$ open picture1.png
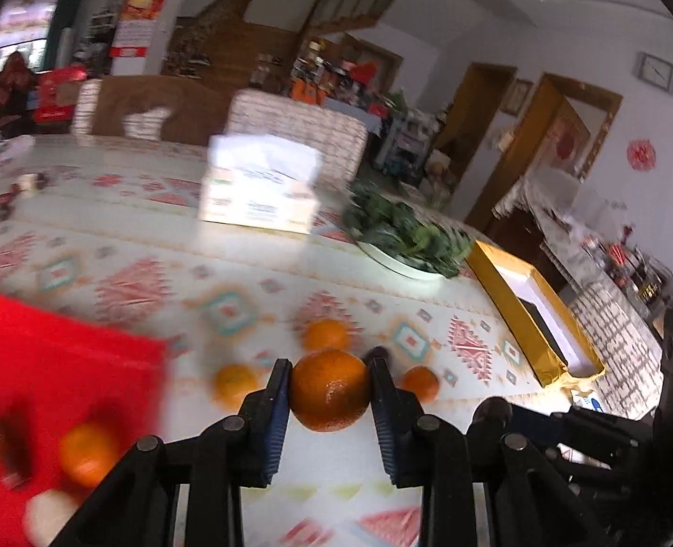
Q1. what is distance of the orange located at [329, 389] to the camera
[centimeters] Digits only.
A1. 10.3

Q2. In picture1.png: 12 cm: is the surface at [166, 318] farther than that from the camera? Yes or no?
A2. yes

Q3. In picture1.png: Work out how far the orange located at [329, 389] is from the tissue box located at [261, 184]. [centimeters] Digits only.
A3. 27.7

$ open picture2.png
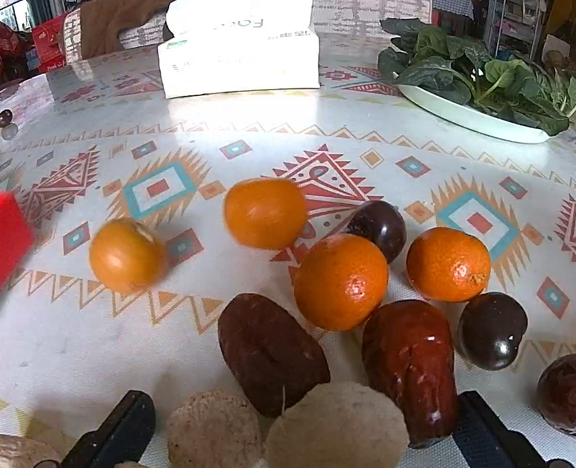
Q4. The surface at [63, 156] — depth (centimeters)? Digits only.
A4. 24.7

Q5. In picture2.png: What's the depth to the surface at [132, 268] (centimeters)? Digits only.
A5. 12.7

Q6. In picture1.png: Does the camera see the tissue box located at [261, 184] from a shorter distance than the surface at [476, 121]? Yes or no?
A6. yes

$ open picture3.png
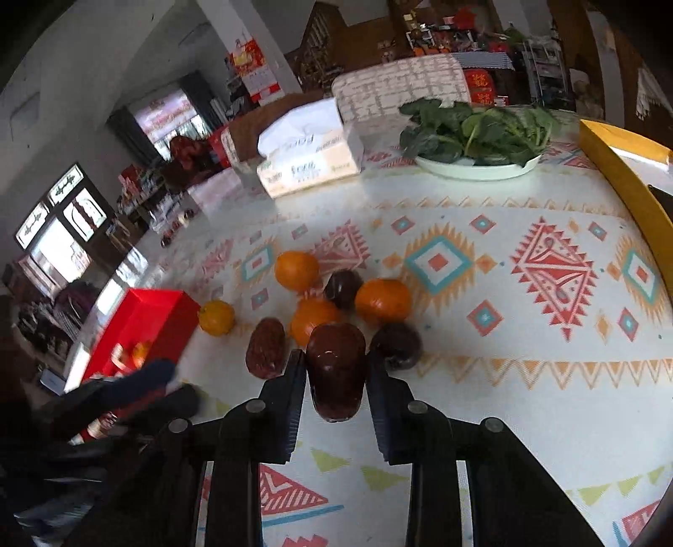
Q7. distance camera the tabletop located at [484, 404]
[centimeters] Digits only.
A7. 10.6

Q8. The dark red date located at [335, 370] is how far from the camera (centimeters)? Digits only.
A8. 10.0

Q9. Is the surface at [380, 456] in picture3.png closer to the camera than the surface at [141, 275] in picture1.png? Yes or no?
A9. yes

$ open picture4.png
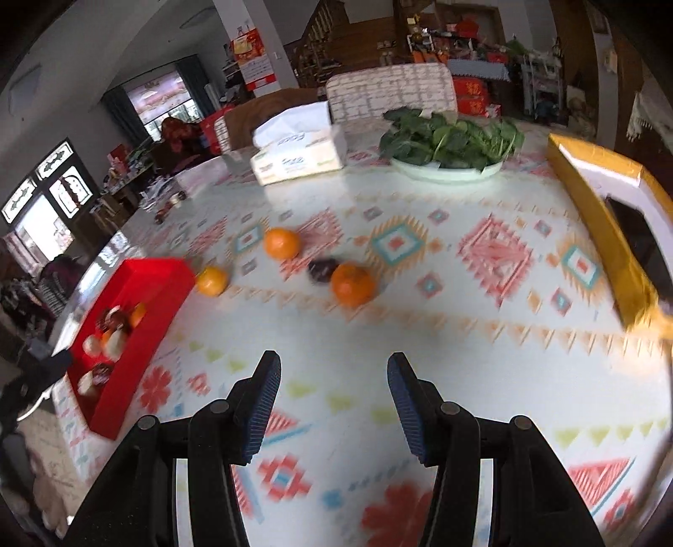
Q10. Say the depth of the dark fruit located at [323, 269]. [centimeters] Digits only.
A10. 21.2

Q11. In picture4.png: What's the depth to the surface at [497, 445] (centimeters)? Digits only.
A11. 5.9

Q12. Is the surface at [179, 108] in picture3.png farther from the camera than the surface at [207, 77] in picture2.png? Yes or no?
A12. yes

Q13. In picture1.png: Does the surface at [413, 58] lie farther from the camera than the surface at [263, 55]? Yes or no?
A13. yes

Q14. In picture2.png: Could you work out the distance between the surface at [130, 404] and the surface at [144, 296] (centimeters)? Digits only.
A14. 5.9

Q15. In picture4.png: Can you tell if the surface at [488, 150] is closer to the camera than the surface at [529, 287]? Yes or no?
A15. no

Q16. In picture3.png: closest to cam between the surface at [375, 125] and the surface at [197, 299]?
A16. surface at [197, 299]

